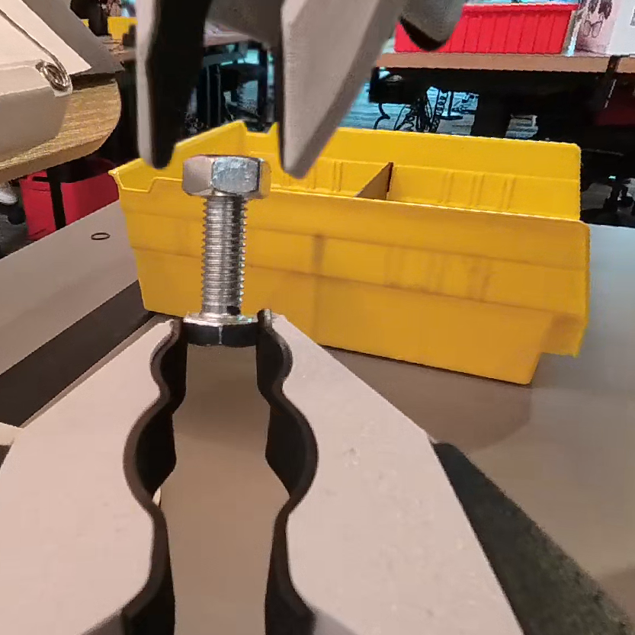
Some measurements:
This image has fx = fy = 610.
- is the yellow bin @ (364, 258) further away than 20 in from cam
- no
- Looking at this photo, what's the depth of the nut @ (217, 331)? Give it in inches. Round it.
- 5 in
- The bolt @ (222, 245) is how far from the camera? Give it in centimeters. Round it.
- 13 cm
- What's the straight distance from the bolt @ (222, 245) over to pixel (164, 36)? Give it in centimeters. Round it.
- 5 cm
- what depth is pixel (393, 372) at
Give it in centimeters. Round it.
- 39 cm
